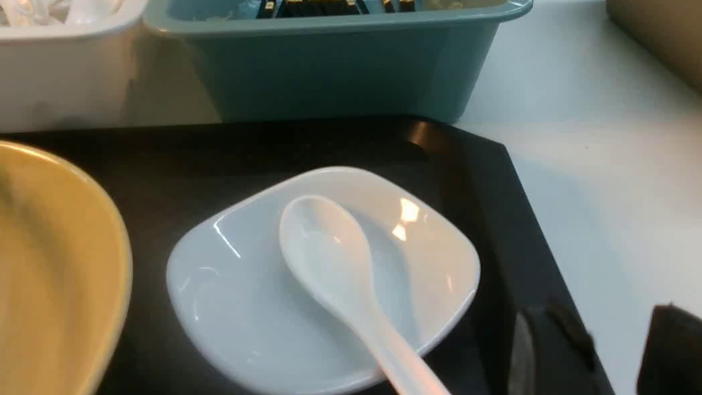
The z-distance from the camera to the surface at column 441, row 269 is 26.9 cm.
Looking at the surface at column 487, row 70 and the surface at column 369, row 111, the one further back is the surface at column 487, row 70.
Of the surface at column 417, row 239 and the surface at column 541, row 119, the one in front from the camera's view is the surface at column 417, row 239.
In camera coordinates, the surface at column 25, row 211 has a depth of 26.5 cm.
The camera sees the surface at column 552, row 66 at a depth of 48.5 cm.
